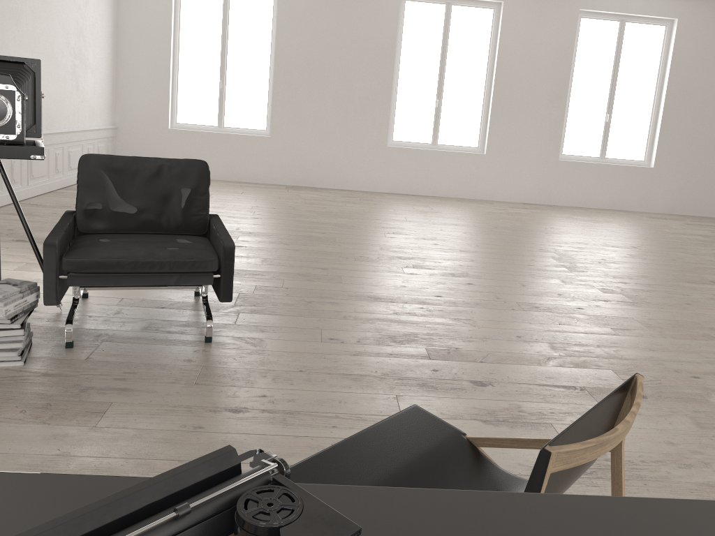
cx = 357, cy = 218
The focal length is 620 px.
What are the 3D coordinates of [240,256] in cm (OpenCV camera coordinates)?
(-105, 34, 555)

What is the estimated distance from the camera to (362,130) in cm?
1084

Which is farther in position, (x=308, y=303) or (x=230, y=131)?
(x=230, y=131)

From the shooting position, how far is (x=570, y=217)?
985 centimetres

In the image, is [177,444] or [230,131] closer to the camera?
[177,444]

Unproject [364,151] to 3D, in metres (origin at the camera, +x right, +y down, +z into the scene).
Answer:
(0.12, -1.19, 10.91)

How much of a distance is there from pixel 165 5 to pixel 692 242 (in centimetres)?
888

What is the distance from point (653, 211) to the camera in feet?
37.5

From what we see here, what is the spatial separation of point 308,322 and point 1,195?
471 centimetres

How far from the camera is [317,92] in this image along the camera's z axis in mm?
10687

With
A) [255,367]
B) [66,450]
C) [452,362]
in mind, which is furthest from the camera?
[452,362]

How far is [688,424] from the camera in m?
3.00

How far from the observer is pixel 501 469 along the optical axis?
1.83 metres

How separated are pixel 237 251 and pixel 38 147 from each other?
2.40m

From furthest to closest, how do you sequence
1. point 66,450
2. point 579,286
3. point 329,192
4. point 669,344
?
point 329,192 > point 579,286 > point 669,344 > point 66,450

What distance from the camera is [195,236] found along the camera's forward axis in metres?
4.02

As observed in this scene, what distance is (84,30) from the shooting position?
29.3 feet

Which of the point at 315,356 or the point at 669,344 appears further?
the point at 669,344

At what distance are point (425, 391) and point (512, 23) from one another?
8.98 m

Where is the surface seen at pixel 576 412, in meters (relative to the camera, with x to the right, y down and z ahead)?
(1.08, 0.95, 3.03)

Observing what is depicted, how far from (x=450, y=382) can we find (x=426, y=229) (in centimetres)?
449

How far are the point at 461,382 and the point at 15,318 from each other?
89.3 inches

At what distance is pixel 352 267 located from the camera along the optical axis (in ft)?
18.0
